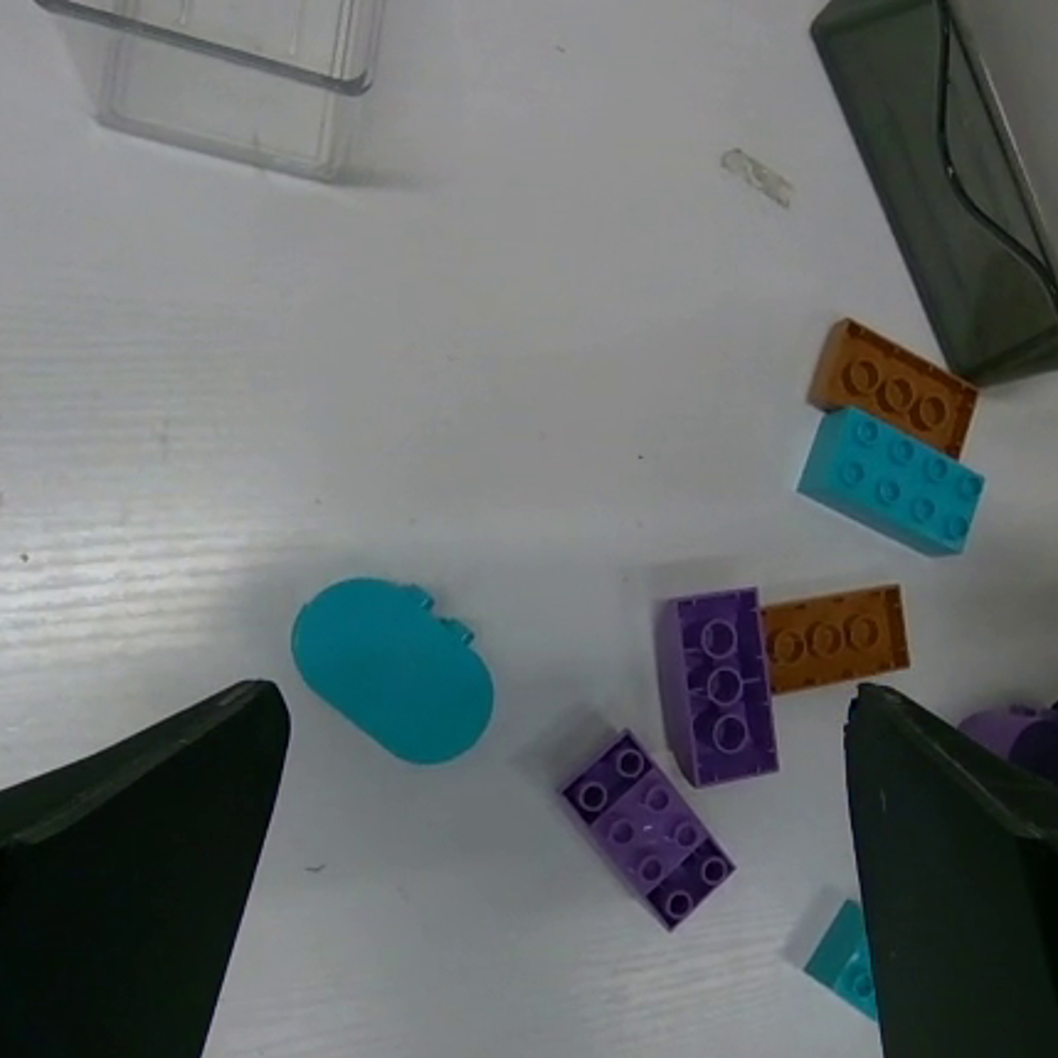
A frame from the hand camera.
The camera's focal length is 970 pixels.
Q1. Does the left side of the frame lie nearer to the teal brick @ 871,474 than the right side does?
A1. No.

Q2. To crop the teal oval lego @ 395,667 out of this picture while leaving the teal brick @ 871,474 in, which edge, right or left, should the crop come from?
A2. Left.

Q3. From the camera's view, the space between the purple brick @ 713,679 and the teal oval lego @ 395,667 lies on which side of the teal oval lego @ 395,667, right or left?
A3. Right.

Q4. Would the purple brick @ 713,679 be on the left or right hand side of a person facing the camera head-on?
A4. Left.

